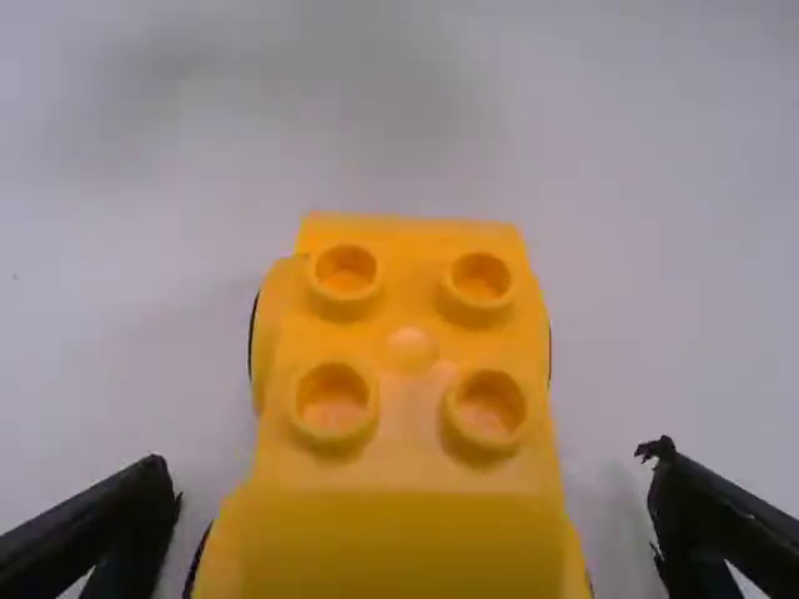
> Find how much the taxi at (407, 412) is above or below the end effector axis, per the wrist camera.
1.2 inches up
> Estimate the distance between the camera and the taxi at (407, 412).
Around 2.6 inches
